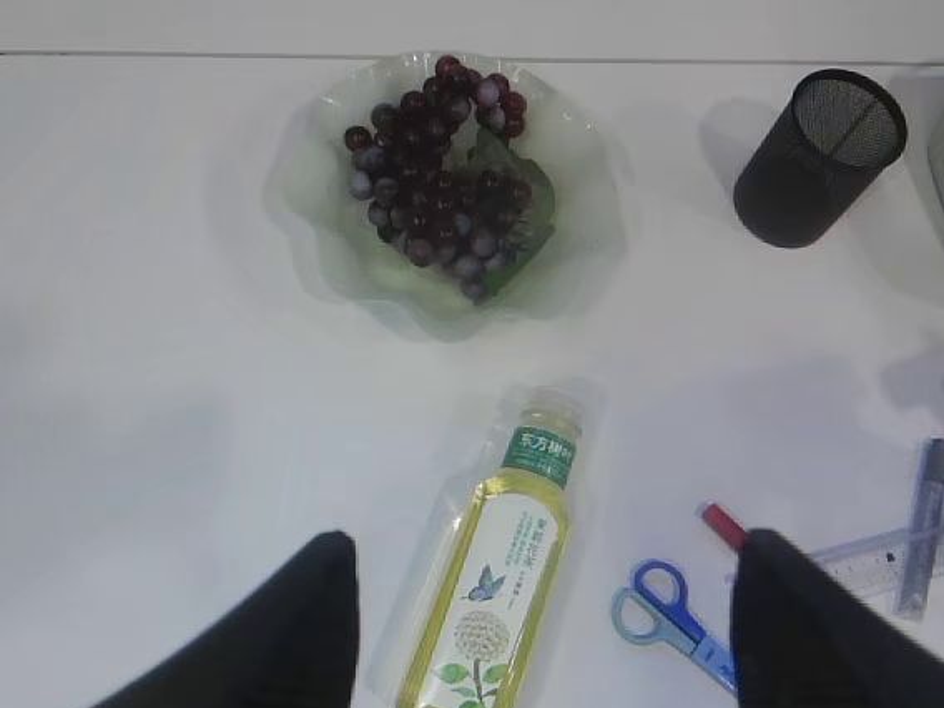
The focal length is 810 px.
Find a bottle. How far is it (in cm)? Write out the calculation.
Pixel: (462, 680)
Opposite edges: (454, 547), (552, 580)
Span in the image = √((552 − 454)² + (580 − 547)²) = 103 px
True span ≈ 5.7 cm
Depth = focal length × true span ÷ span in the image = 810 × 5.7 ÷ 103 = 44.8 cm
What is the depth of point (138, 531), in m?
0.481
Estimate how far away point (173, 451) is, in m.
0.501
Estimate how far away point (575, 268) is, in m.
0.538
